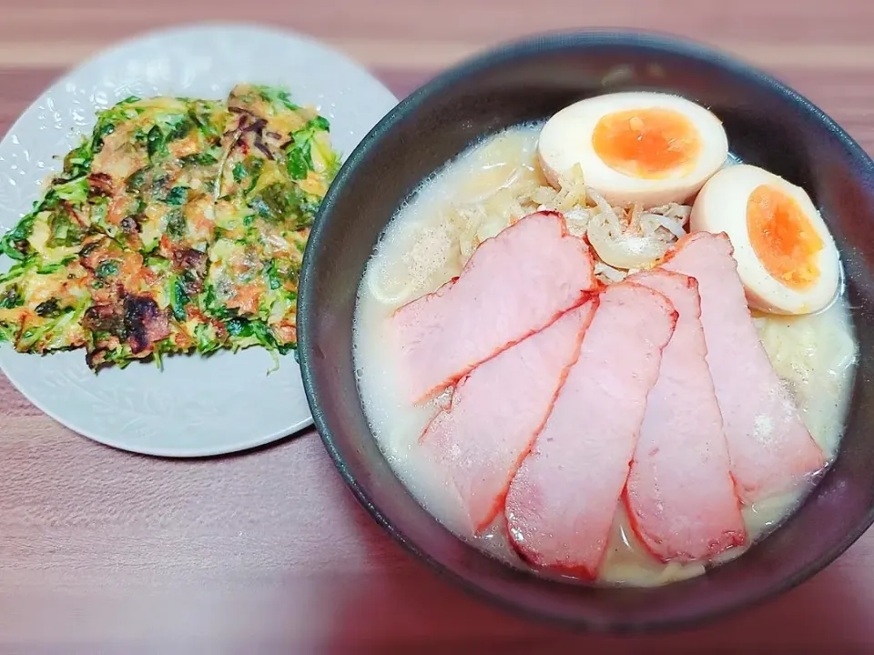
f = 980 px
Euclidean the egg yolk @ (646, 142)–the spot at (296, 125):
128mm
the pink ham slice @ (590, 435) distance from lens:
262mm
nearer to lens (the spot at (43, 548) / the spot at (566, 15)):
The spot at (43, 548)
